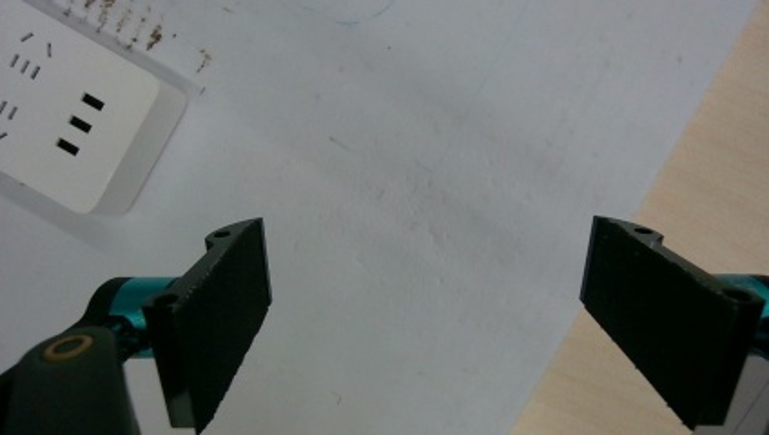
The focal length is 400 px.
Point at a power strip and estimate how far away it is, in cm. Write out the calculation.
Position in the image: (89, 111)
Edge pixels: (22, 182), (99, 45)
Apparent size = √((99 − 22)² + (182 − 45)²) = 157 px
True size ≈ 8.6 cm
Depth = focal length × true size / apparent size = 400 × 8.6 / 157 = 21.9 cm
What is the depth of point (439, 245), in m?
0.24
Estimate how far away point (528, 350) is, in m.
0.24
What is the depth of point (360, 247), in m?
0.24
